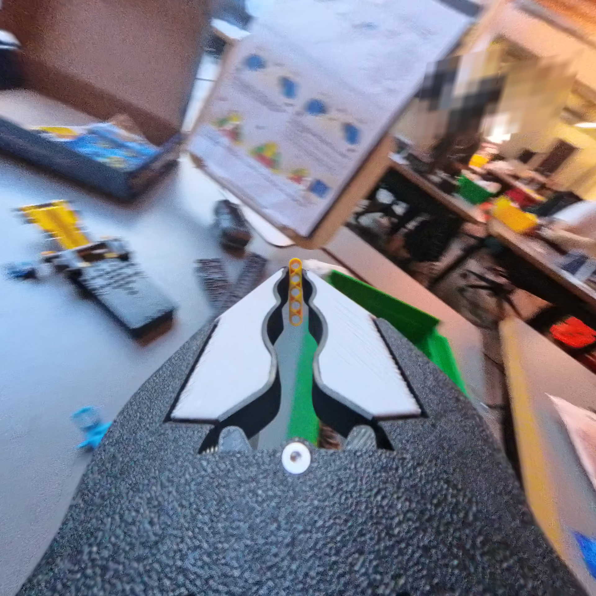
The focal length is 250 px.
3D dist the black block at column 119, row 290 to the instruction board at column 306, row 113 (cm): 39.3
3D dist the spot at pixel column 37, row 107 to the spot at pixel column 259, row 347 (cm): 71.4
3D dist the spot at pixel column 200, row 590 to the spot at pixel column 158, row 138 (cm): 71.3
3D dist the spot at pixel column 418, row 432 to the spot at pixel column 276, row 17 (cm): 60.2
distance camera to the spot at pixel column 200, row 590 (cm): 3.7
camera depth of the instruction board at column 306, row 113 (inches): 16.4
